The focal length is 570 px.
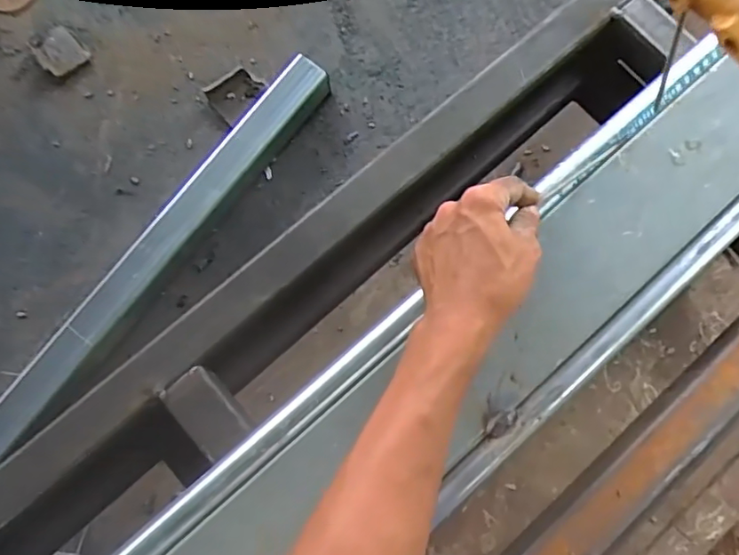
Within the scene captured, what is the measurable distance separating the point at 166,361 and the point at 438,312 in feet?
0.736

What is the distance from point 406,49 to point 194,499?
20.81 inches

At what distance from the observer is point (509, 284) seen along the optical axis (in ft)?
1.195

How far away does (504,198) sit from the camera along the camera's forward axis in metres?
0.387

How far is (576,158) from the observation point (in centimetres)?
47.0

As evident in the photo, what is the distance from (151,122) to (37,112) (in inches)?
5.07

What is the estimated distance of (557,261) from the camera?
0.448 metres

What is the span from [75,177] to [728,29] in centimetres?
62.0

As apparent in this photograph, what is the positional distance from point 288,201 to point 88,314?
0.769 feet

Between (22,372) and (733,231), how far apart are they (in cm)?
66.6

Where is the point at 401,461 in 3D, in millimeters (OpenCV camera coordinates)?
(18, 102, 319)

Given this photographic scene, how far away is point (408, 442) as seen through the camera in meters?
0.324

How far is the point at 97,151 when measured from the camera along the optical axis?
65.2 cm

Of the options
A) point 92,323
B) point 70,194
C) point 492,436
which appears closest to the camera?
point 492,436

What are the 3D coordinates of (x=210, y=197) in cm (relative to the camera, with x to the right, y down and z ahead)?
(-16.1, -8.1, 58.0)

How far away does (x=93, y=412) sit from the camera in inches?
18.59

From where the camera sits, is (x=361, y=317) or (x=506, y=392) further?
(x=361, y=317)

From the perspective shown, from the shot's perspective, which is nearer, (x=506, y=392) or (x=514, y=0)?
(x=506, y=392)

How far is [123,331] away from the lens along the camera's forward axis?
0.586 meters

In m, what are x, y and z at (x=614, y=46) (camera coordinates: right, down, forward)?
(0.239, -0.225, 0.560)

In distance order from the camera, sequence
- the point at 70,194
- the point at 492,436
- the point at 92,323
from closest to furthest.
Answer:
the point at 492,436 → the point at 92,323 → the point at 70,194

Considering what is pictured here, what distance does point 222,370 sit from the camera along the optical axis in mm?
485
